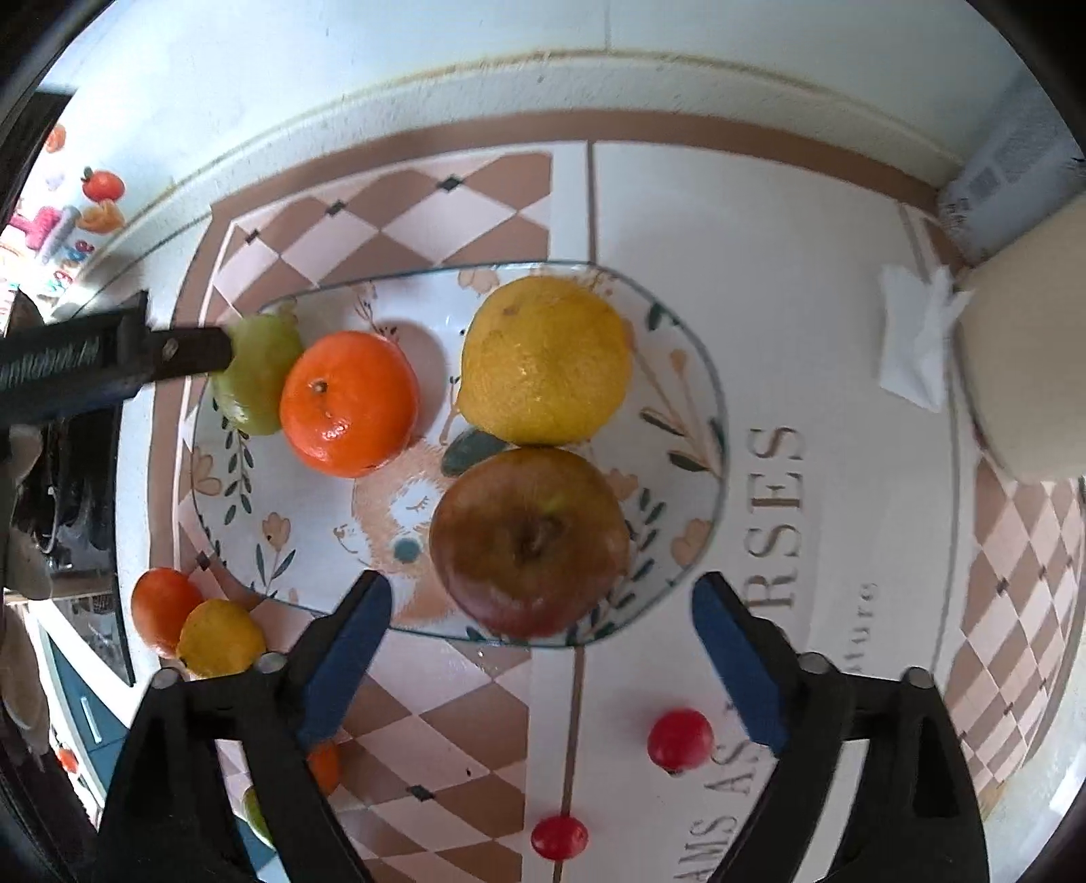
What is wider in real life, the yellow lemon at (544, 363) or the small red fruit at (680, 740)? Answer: the yellow lemon
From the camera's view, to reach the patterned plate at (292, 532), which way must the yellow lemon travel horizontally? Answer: left
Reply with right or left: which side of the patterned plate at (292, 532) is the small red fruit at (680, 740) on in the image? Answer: right
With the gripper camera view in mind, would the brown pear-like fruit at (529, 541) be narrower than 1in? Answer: no
